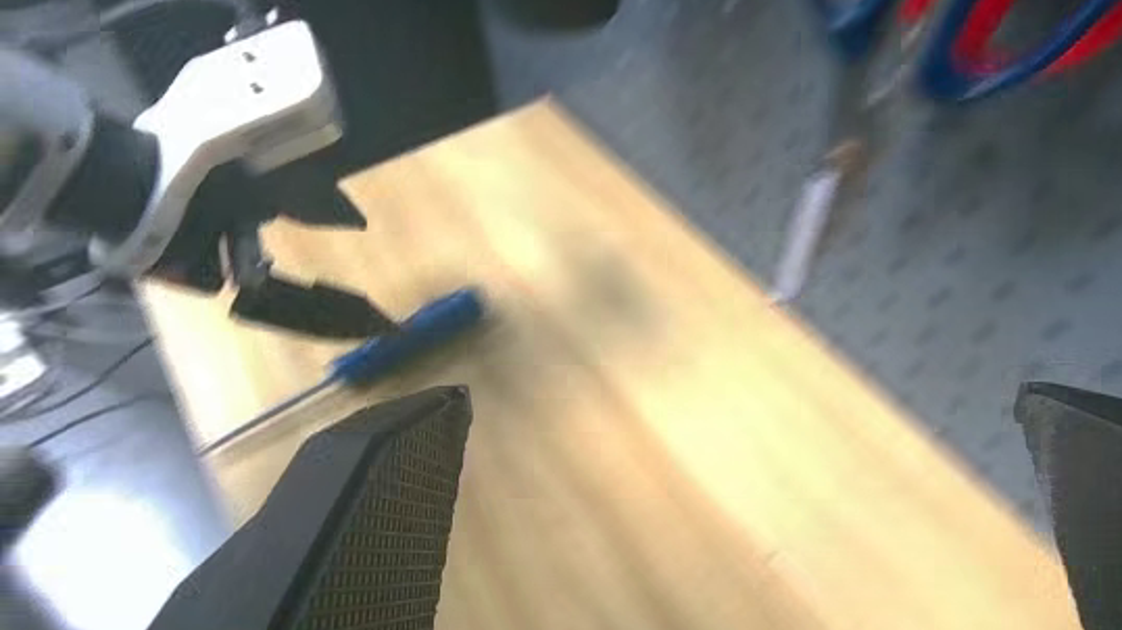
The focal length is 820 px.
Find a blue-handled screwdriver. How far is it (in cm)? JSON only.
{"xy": [455, 311], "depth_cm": 44.3}
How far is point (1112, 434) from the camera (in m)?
0.084
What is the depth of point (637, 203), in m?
0.520
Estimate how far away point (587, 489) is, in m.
0.378
